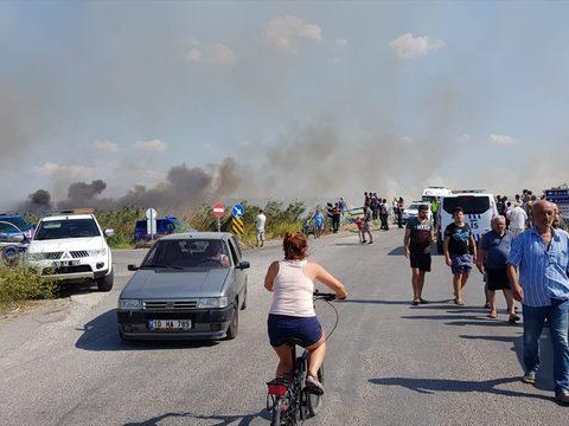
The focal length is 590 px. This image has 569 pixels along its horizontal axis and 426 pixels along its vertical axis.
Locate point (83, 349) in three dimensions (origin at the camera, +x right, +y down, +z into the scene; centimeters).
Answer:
(-259, 176, 748)

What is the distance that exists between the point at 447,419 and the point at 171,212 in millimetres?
50753

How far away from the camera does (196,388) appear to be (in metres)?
5.70

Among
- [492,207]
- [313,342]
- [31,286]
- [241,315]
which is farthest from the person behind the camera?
[492,207]

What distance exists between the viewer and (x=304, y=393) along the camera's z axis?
465 centimetres

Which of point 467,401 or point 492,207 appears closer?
point 467,401

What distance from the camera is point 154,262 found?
8750 mm

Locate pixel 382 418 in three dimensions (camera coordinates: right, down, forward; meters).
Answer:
(0.80, 1.68, 4.85)

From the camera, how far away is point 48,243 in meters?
12.4

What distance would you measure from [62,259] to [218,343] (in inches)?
227

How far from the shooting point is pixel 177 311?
7400mm

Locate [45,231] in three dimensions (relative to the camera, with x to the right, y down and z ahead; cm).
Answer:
(-542, 42, 1314)

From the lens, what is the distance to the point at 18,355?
726 centimetres

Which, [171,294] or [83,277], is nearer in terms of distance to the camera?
[171,294]

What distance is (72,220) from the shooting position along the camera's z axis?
13451 mm

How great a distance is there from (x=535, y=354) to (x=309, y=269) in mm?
2688

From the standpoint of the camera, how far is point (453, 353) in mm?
6985

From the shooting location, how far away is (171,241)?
8.99 m

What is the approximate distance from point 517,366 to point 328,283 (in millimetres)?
3037

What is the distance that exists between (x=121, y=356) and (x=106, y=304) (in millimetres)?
4166

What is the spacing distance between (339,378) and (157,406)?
186 centimetres

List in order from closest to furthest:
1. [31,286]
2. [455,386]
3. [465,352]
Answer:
[455,386]
[465,352]
[31,286]
